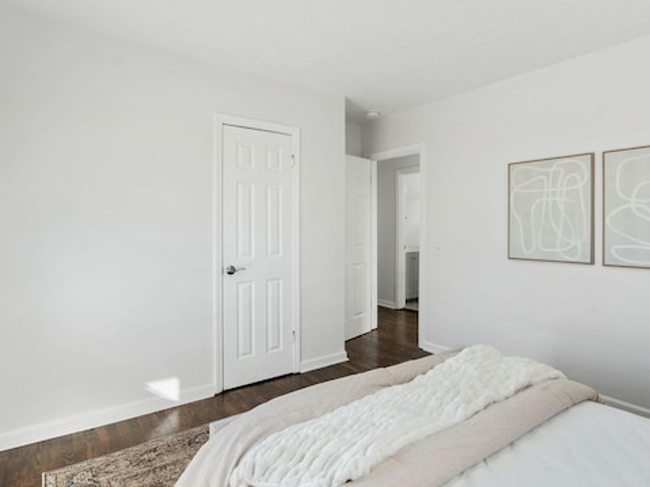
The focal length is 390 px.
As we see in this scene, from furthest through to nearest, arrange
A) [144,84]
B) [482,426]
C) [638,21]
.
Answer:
[144,84] > [638,21] > [482,426]

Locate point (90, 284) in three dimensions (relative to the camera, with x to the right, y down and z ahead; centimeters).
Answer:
(-147, 25, 258)

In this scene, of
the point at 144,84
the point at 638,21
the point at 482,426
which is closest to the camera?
the point at 482,426

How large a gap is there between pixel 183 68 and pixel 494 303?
10.1 ft

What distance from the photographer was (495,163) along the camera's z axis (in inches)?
127

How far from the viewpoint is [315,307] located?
359 cm

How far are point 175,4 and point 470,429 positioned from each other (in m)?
2.52

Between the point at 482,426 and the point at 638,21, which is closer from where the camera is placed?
the point at 482,426

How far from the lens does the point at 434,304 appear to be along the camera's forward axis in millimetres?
3819

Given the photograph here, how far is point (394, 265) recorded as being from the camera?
5765 millimetres

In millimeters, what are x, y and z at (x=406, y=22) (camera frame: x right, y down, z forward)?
(496, -1336, 2255)

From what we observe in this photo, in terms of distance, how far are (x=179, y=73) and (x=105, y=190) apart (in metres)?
0.98

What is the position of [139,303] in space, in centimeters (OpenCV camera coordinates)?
(-125, 40, 275)

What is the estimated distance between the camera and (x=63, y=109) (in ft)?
8.09

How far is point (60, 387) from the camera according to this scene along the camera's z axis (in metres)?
2.53

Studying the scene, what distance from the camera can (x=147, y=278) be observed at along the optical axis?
9.10 feet

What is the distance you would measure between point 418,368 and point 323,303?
1.85 metres

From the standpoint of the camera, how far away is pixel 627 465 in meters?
1.15

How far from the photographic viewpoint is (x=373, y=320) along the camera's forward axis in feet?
15.6

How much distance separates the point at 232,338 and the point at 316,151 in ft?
5.75

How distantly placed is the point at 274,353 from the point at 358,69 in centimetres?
242

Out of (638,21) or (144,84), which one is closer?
(638,21)
